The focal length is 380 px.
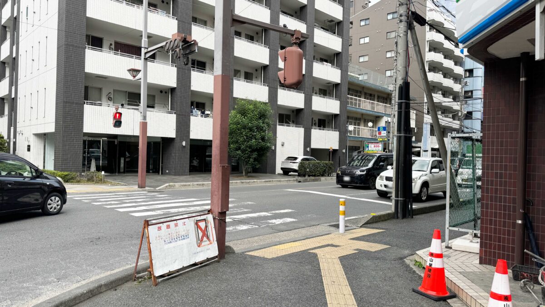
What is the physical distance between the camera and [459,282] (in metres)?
4.74

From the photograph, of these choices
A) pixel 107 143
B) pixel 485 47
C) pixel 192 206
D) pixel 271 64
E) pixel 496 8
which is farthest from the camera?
pixel 271 64

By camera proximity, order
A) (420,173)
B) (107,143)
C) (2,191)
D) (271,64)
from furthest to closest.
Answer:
(271,64)
(107,143)
(420,173)
(2,191)

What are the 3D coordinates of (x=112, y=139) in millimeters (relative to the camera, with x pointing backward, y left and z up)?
(-24172, 10256, 904)

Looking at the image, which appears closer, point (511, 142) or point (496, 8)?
point (496, 8)

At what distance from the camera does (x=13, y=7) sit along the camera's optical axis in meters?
31.5

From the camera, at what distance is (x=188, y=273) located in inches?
210

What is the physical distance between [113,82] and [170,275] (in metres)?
21.3

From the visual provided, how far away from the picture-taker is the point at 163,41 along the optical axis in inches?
985

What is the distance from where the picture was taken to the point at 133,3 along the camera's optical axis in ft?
76.0

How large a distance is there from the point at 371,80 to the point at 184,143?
2670 centimetres

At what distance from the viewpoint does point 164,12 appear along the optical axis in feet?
81.0

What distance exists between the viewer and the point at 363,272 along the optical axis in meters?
5.51

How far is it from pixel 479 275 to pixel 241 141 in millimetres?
20094

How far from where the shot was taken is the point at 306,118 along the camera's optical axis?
34.2m

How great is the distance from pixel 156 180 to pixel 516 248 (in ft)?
62.2

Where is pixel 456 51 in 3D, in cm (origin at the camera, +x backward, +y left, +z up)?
(-5559, -2721, 1503)

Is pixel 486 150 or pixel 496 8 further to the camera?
pixel 486 150

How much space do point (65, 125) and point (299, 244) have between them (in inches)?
714

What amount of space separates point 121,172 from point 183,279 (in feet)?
72.3

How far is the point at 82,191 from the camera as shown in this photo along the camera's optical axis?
15648mm

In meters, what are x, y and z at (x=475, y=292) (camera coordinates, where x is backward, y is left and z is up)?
(-4.40, -2.38, -1.62)
